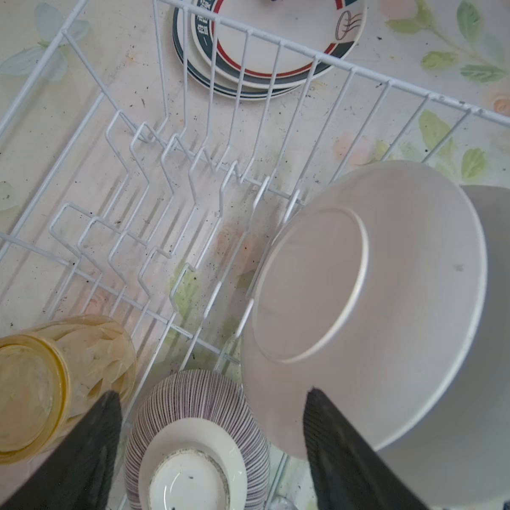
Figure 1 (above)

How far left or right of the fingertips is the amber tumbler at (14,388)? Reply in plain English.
It's 109 mm to the left.
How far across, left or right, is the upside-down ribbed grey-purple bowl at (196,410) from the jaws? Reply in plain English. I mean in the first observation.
About 11 mm to the left, I think.
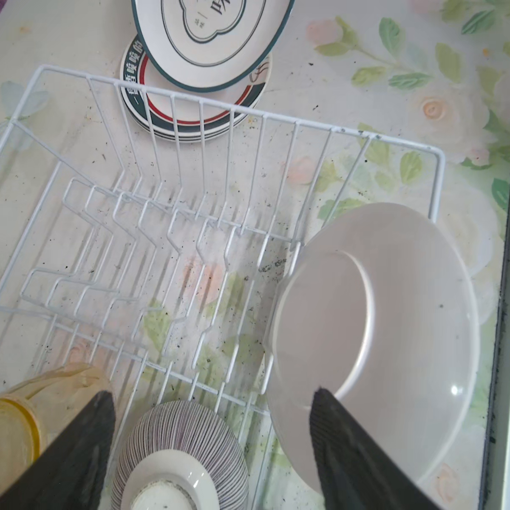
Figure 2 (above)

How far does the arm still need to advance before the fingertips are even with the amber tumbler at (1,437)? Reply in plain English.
51 mm forward.
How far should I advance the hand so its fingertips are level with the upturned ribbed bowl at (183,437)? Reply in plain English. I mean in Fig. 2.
The upturned ribbed bowl at (183,437): 71 mm.
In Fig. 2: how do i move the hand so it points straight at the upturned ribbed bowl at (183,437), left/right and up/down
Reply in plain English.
Move the gripper 21 mm to the left and 129 mm down.
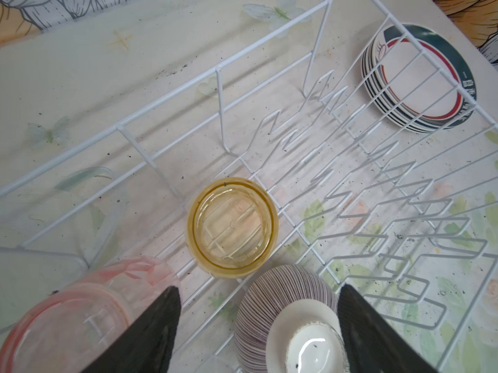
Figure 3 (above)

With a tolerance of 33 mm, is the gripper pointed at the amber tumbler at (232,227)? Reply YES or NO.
NO.
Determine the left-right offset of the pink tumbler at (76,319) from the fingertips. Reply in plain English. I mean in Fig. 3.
That's 100 mm to the left.
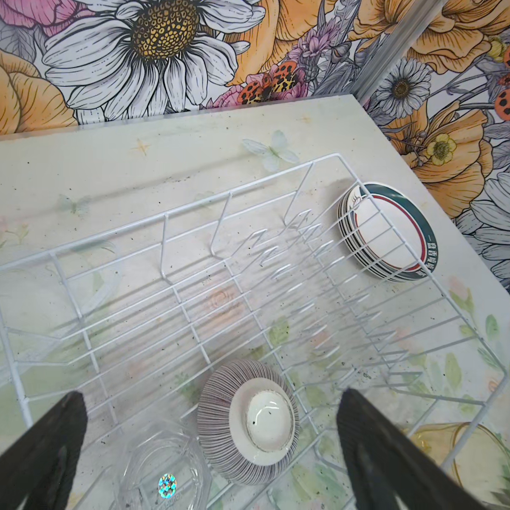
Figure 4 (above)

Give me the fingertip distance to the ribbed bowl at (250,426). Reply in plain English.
204 mm from the fingertips.
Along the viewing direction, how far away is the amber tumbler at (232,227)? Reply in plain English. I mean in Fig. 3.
251 mm from the camera.
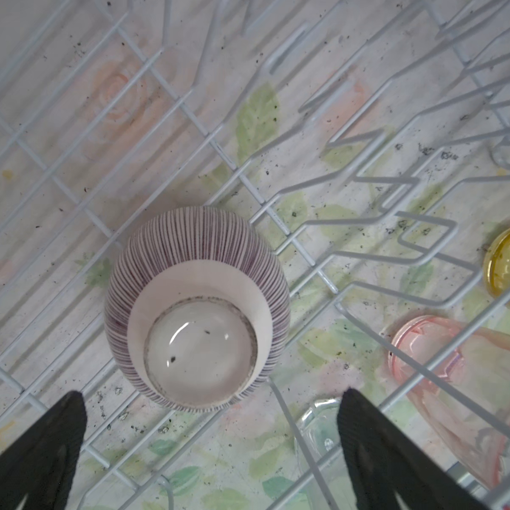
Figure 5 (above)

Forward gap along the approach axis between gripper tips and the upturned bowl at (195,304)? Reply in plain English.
Roughly 35 mm ahead of the tips.
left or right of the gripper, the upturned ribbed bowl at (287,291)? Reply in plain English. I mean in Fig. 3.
For the upturned ribbed bowl at (287,291), it's right.
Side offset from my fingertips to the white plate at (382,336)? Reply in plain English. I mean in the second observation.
About 88 mm to the right, I think.
